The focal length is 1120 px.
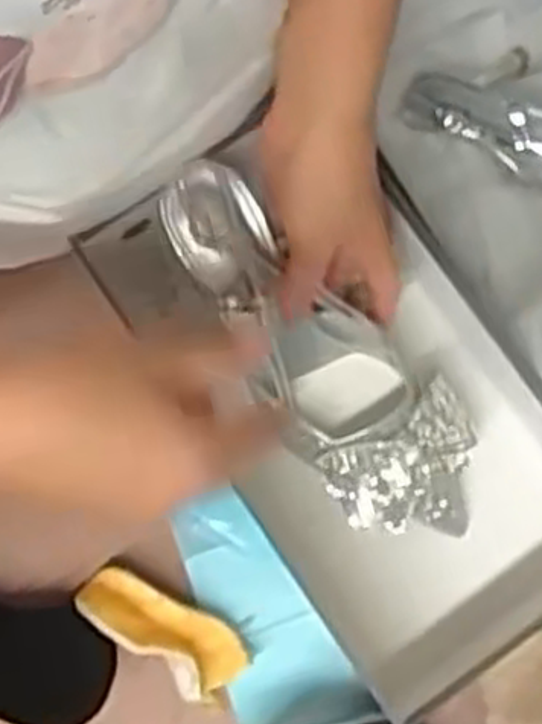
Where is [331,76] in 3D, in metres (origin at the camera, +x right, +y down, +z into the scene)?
(0.028, -0.132, 0.508)

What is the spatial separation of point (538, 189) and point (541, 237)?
0.116ft

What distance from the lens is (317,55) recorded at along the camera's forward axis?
0.505 metres

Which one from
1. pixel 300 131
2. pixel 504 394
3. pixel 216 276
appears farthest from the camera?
pixel 504 394

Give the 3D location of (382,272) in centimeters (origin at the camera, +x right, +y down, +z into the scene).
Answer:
(6.1, -4.9, 60.1)

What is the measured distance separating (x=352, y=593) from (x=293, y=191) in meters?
0.226

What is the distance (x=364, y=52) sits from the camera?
50.5 cm

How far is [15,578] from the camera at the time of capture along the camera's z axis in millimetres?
655

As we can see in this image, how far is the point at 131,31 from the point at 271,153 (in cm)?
18.0

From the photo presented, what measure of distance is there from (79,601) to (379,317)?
8.81 inches

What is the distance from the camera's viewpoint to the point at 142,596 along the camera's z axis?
0.617 m

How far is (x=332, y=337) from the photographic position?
24.55 inches

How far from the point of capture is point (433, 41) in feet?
2.237

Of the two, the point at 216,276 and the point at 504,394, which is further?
the point at 504,394

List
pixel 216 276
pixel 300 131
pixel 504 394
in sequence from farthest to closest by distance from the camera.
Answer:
pixel 504 394, pixel 216 276, pixel 300 131

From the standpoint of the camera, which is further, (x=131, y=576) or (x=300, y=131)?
(x=131, y=576)

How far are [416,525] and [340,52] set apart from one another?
0.262 m

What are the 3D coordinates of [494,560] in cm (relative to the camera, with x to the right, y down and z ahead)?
(12.4, 10.9, 62.3)

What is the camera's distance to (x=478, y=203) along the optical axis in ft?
2.034

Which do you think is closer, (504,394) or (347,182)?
(347,182)

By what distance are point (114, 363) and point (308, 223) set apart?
157 millimetres

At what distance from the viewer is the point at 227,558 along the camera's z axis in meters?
0.636

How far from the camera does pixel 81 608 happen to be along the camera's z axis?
2.026ft
